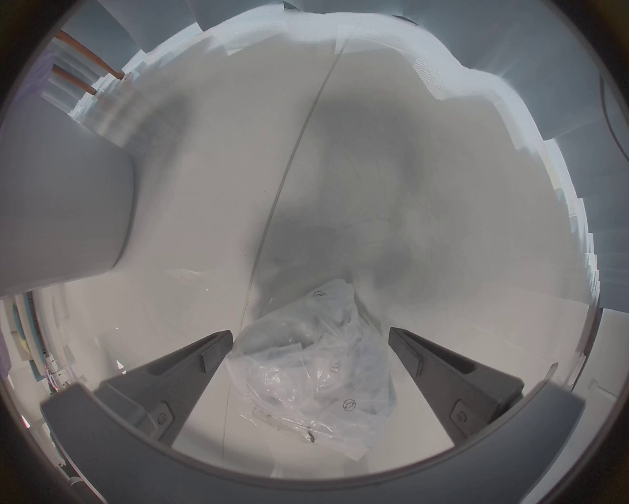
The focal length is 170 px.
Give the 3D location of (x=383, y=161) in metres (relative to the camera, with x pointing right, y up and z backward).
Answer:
(0.061, 0.080, -0.134)

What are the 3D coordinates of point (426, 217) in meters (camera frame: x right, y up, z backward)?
(0.099, 0.031, -0.132)

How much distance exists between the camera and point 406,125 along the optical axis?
5.15 inches

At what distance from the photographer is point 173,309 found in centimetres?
15.3

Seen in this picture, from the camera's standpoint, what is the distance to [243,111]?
0.466 ft

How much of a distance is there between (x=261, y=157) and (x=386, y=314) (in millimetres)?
182

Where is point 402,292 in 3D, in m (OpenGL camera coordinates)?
(0.076, -0.035, -0.135)

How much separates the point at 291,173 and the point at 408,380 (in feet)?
0.764

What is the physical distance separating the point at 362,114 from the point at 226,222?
0.167 meters

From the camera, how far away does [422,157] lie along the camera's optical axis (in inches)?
5.14

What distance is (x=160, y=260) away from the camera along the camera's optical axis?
152 mm

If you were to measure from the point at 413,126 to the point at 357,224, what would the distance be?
0.396 ft

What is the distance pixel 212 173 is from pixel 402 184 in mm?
181

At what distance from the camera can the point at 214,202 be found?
0.146 meters

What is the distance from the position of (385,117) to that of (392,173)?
62 millimetres

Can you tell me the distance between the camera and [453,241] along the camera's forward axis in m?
0.130

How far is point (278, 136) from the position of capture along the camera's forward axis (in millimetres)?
141

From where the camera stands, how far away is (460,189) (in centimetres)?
12.8
